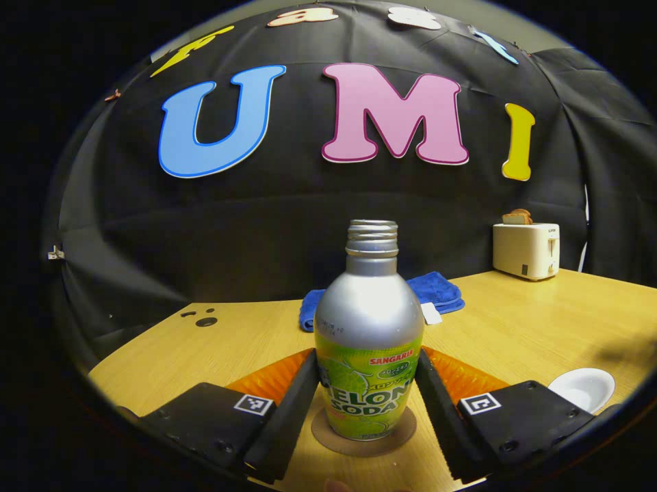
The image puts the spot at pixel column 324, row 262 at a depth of 46.9 cm.
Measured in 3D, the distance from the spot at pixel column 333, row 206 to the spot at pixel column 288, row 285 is 22.2 cm.
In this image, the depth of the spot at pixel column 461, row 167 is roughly 42.0 cm.
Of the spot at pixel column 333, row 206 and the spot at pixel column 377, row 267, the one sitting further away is the spot at pixel column 333, row 206.
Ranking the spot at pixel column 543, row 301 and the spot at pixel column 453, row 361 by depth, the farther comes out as the spot at pixel column 543, row 301.
